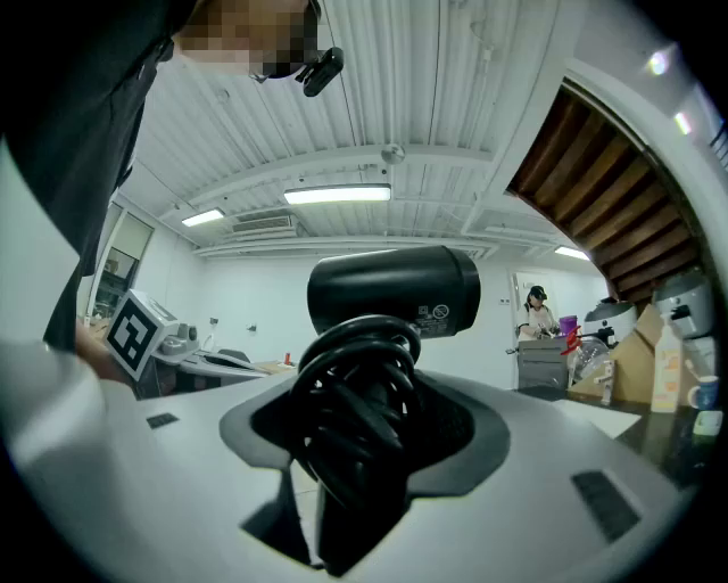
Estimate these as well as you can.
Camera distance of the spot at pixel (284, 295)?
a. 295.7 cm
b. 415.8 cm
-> a.
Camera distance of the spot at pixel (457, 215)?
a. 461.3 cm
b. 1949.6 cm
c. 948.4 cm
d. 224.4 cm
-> d.
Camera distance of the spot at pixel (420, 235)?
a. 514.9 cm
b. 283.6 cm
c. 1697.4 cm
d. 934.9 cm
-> b.
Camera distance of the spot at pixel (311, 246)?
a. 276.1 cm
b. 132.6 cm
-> a.
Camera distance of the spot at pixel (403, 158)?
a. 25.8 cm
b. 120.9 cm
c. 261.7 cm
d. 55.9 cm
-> b.
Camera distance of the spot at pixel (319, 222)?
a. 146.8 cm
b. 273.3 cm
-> b.
